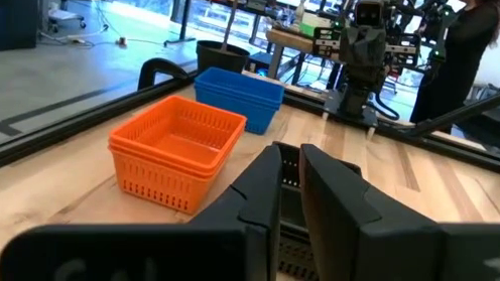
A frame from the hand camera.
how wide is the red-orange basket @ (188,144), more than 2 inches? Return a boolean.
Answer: True
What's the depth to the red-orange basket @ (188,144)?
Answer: 18.0 inches.
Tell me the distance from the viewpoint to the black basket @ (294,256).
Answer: 11.2 inches.
